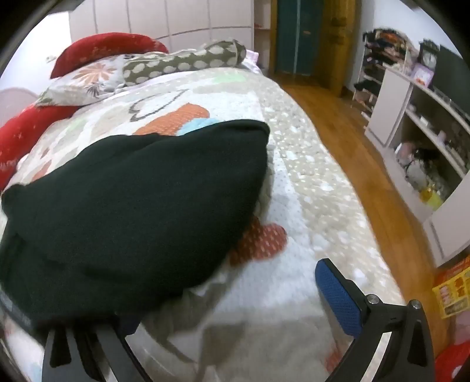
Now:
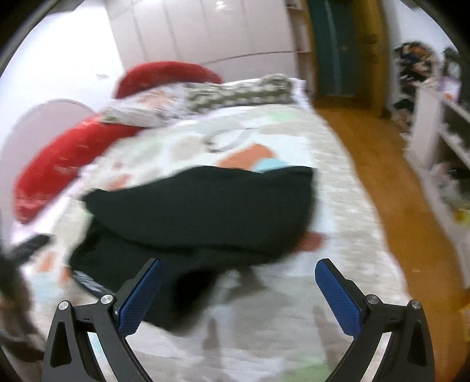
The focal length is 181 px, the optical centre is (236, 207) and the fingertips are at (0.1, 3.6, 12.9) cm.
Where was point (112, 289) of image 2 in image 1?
[25, 309]
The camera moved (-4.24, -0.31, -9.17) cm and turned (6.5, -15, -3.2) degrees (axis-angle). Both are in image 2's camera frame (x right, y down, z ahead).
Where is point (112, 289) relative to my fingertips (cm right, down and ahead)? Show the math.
Same point in image 1: (25, 309)
Lens distortion: too large to triangulate
Depth ≈ 20.5 cm
Right of the camera ≈ -18.6 cm
Down from the camera ≈ 12.4 cm
Offset = (right, down, depth) - fingertips = (-18.6, 12.4, 20.5) - (0.1, 3.6, 12.9) = (-18.7, 8.8, 7.6) cm
Between the fingers? no
